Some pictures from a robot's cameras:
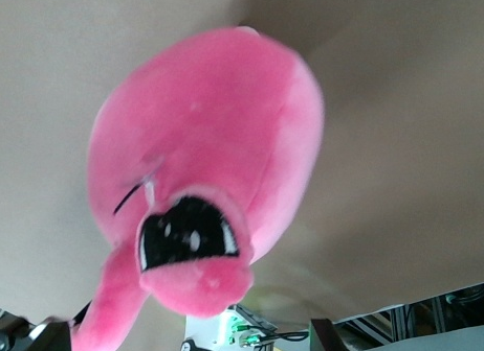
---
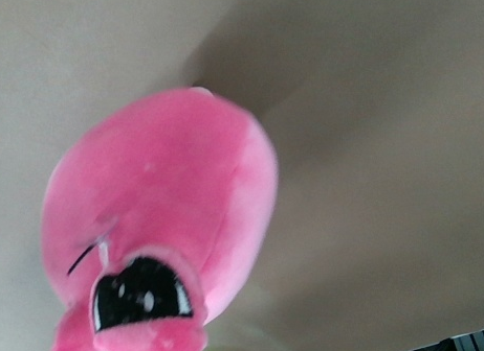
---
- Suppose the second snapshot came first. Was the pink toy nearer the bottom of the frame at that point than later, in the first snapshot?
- yes
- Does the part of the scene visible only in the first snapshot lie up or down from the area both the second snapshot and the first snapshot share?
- down
